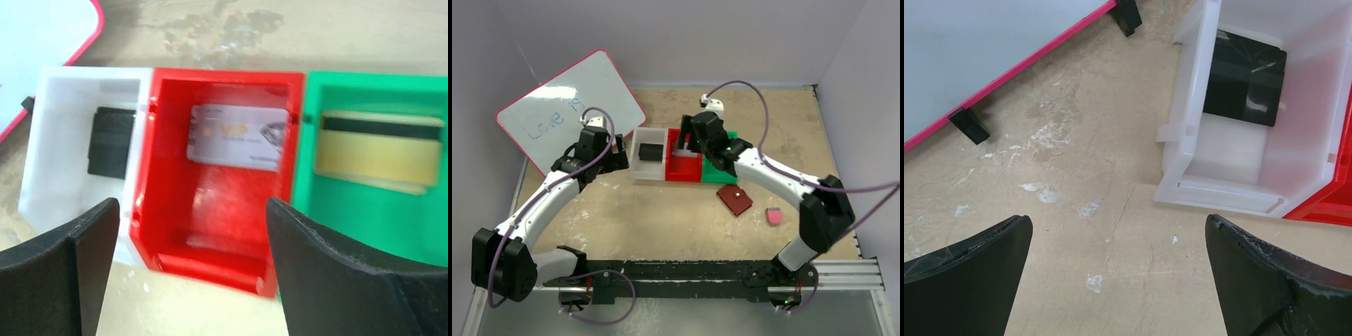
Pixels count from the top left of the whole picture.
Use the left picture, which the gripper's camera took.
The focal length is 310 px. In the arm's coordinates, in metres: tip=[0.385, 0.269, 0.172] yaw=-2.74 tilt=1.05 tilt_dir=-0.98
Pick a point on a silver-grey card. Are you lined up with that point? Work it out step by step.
Silver-grey card: pixel (237, 134)
Spot straight below the gripper: (243, 207)
Gap right in the picture ≈ -0.004 m
Gap up in the picture ≈ 0.071 m
Picture right, in the arm's axes = (cos(yaw), sin(yaw)) = (cos(-2.74), sin(-2.74)) = (-0.920, -0.391)
Picture up, in the arm's axes = (-sin(yaw), cos(yaw)) = (0.391, -0.920)
Move = gap right × picture right + gap up × picture up = -0.004 × (-0.920, -0.391) + 0.071 × (0.391, -0.920) = (0.031, -0.064) m
Goal = tip + move = (0.385, 0.269) + (0.031, -0.064) = (0.416, 0.205) m
Length of the move = √(0.031² + (-0.064)²) = 0.071 m
Lined up (within 0.02 m)? 0.071 ≥ 0.02, so no
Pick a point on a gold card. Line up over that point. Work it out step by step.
Gold card: pixel (380, 150)
Spot straight below the gripper: (243, 207)
Gap right in the picture ≈ 0.122 m
Gap up in the picture ≈ 0.048 m
Picture right, in the arm's axes = (cos(yaw), sin(yaw)) = (cos(-2.74), sin(-2.74)) = (-0.920, -0.391)
Picture up, in the arm's axes = (-sin(yaw), cos(yaw)) = (0.391, -0.920)
Move = gap right × picture right + gap up × picture up = 0.122 × (-0.920, -0.391) + 0.048 × (0.391, -0.920) = (-0.093, -0.092) m
Goal = tip + move = (0.385, 0.269) + (-0.093, -0.092) = (0.292, 0.177) m
Length of the move = √((-0.093)² + (-0.092)²) = 0.131 m
Lined up already (within 0.02 m)? 0.131 ≥ 0.02, so no
